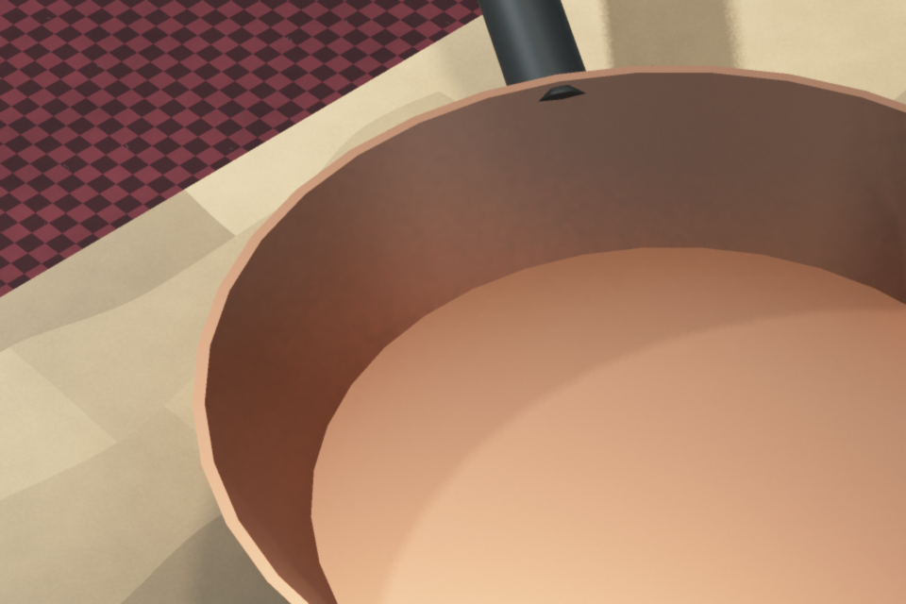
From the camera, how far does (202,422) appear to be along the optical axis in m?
0.86

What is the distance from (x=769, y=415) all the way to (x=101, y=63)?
1.26 metres

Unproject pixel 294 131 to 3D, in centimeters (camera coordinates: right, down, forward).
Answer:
(-4.4, -4.8, 101.4)

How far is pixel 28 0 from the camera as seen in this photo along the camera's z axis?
2184mm

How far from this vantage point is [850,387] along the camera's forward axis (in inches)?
36.52

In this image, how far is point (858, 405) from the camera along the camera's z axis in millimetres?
923

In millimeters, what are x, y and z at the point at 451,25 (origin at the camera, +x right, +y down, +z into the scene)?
(-1, -165, 2159)

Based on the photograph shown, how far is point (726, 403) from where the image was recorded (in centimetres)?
92.4

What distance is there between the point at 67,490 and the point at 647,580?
15.0 cm

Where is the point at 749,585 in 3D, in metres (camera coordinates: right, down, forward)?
(0.072, 0.069, 0.877)

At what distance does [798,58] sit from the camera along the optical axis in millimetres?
1035

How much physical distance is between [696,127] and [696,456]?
0.10 m

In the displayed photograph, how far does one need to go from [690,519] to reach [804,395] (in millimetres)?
54

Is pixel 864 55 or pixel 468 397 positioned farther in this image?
pixel 864 55

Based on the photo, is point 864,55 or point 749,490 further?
point 864,55

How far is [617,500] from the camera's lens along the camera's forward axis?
899mm

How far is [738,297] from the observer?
0.95 meters

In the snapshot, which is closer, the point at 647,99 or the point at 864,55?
the point at 647,99

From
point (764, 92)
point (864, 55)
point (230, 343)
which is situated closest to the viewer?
point (230, 343)

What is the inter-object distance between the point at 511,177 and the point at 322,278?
64mm

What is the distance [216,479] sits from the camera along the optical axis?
84.8cm

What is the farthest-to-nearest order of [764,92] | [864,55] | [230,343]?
[864,55]
[764,92]
[230,343]

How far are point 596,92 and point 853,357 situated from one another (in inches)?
3.89
